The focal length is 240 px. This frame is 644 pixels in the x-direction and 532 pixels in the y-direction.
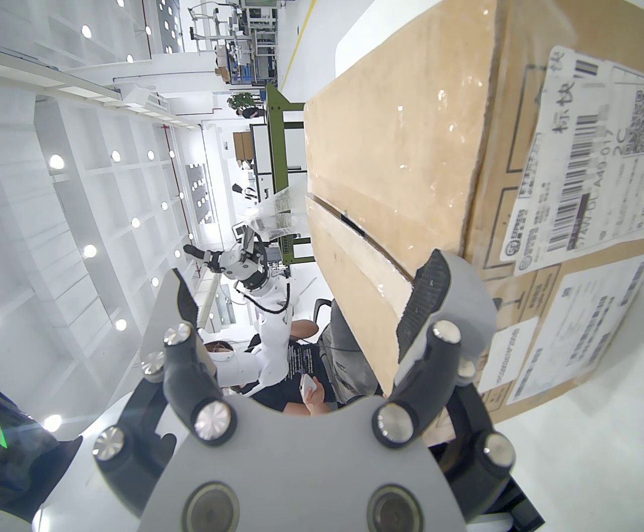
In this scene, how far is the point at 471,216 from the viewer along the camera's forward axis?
8.5 centimetres

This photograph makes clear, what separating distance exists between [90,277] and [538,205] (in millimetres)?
5900

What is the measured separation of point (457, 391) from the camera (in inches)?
2.88

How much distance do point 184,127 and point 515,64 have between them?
7.99m

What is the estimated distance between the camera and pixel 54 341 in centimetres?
361.1

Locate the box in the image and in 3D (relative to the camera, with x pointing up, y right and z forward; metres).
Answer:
(392,126), at (0.068, 0.043, 0.121)

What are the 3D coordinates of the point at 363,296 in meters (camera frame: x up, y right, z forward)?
(-0.034, 0.045, 0.206)

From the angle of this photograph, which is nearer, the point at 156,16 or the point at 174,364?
the point at 174,364

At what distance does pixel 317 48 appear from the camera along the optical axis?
2.64 meters

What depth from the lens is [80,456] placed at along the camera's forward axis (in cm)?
32.9

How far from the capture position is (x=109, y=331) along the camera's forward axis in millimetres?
4385

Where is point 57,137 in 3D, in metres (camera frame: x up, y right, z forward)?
(2.017, -4.216, 3.688)

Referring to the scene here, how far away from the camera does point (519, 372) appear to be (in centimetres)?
13.1

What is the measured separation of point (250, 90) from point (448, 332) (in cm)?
673.5

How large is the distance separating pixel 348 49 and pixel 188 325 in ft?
2.19

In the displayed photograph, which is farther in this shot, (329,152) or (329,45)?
(329,45)

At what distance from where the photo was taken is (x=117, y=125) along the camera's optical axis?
487.8cm

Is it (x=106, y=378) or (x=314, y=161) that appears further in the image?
(x=106, y=378)
